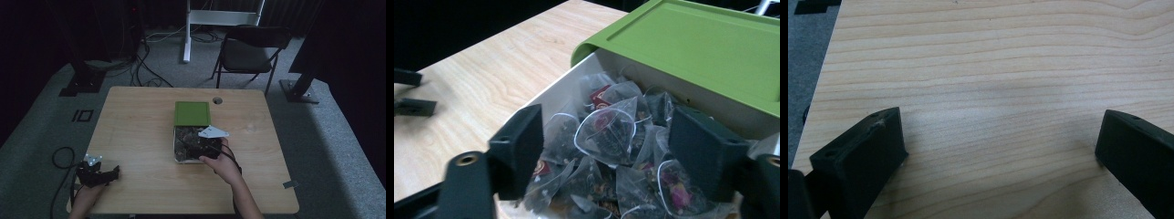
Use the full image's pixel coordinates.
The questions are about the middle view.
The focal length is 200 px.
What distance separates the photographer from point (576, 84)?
0.540 ft

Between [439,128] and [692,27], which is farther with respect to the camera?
[439,128]

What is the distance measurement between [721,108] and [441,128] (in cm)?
33.0

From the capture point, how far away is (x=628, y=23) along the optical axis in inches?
6.88

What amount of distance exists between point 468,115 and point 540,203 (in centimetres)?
21.8

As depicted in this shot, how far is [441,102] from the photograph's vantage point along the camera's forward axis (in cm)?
31.1

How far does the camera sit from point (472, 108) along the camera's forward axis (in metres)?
0.297

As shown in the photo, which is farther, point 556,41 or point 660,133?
point 556,41

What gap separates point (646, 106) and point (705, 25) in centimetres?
9.6

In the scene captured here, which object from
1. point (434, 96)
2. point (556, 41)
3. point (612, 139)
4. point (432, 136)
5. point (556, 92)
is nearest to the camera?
point (612, 139)

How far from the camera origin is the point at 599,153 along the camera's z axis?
0.418 ft

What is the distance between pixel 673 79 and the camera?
0.167 m

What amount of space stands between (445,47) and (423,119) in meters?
0.365

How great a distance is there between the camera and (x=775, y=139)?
0.343 ft

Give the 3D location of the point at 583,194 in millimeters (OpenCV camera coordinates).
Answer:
(-3, 58, 133)

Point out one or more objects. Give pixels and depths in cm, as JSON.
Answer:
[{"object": "box", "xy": [552, 97], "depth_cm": 15.1}, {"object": "green lid", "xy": [703, 45], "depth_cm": 15.2}]

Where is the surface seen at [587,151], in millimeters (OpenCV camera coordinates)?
(1, 27, 129)

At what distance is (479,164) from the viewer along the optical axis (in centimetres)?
6.1
